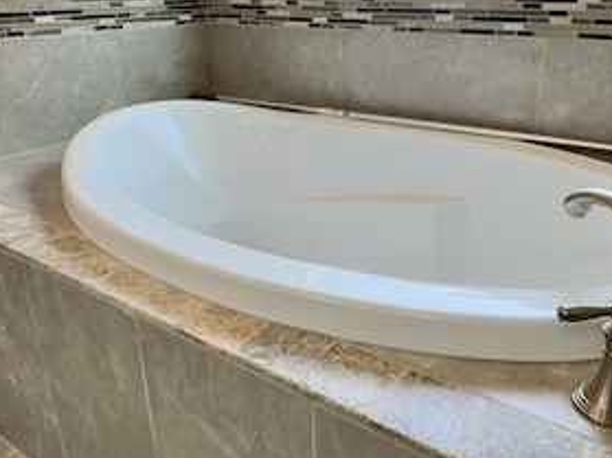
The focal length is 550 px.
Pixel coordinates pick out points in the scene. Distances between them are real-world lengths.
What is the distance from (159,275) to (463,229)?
2.74 feet

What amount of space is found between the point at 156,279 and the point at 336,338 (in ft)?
1.05

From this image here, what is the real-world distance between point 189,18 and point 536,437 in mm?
1838

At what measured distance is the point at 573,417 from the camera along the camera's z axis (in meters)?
0.61

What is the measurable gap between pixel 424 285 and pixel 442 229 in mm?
737

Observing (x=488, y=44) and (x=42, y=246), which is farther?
(x=488, y=44)

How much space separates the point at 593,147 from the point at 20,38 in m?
1.57

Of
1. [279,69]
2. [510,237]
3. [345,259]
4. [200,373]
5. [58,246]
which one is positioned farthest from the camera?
[279,69]

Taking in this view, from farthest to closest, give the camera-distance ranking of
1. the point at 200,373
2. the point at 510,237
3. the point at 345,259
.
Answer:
1. the point at 345,259
2. the point at 510,237
3. the point at 200,373

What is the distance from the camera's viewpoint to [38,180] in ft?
4.64

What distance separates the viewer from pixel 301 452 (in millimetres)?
702

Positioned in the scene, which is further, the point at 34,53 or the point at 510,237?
the point at 34,53

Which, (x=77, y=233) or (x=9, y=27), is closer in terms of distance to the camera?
(x=77, y=233)

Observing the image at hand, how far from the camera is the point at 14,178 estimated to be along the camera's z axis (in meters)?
1.43

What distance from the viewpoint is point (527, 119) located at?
143cm

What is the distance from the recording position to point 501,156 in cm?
133

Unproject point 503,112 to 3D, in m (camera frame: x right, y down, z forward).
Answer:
(0.55, -0.33, 1.46)

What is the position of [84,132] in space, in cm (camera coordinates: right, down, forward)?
(-57, -26, 146)

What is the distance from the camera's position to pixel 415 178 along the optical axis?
149 centimetres

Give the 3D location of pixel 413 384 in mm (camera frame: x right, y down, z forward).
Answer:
(129, 176, 661)

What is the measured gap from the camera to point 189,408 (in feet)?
2.69

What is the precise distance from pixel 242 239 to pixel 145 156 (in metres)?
0.37

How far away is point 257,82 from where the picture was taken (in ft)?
6.47
